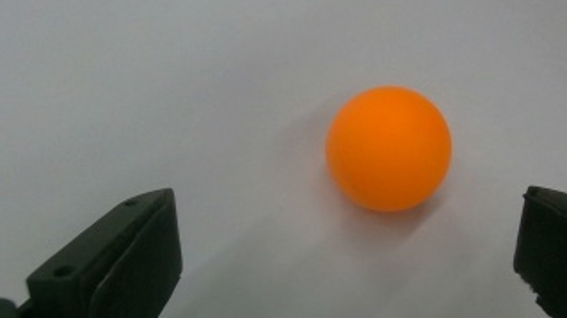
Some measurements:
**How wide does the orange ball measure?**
1.5 inches

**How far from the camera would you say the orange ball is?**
4.3 inches

